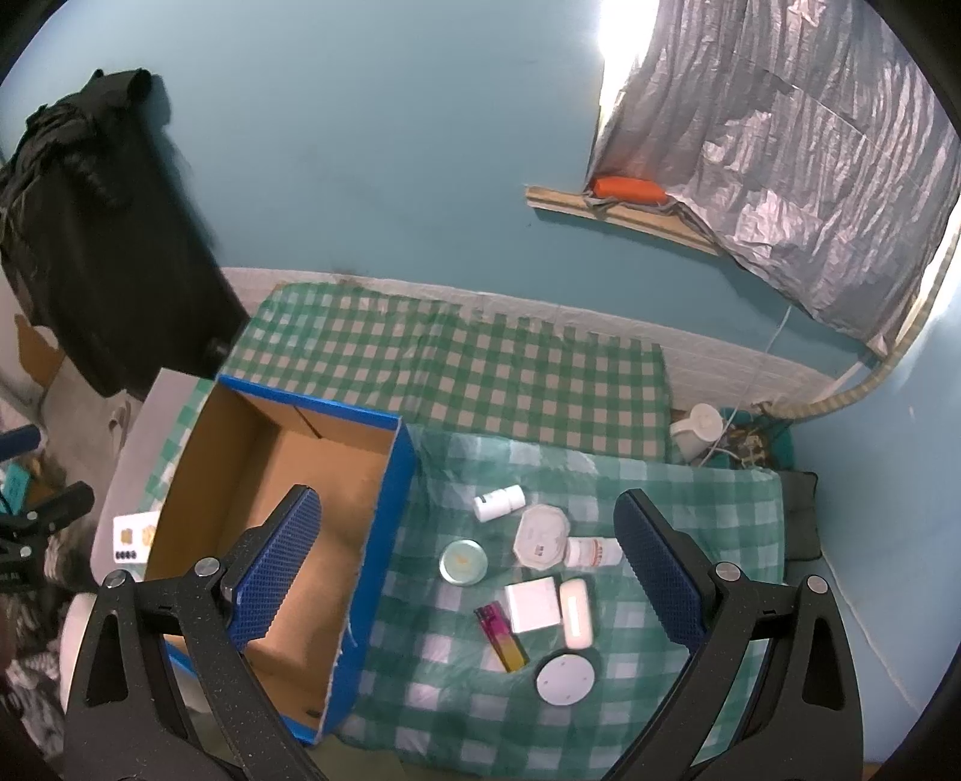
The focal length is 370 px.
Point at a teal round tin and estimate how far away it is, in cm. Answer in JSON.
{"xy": [463, 562], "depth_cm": 29.7}
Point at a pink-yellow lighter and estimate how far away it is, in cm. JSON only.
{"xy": [502, 637], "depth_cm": 30.2}
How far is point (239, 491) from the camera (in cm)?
38.5
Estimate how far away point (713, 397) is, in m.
1.019
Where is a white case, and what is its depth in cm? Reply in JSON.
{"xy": [575, 613], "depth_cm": 29.3}
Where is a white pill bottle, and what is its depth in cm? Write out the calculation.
Position in the image: (499, 502)
Opposite edges: (474, 512), (523, 494)
Span in pixels = sqrt((523 - 474)^2 + (512 - 494)^2) = 52 px
Real span ≈ 5.3 cm
Distance = focal length * real span / span in pixels = 370 * 5.3 / 52 = 37.7 cm
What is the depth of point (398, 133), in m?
0.578
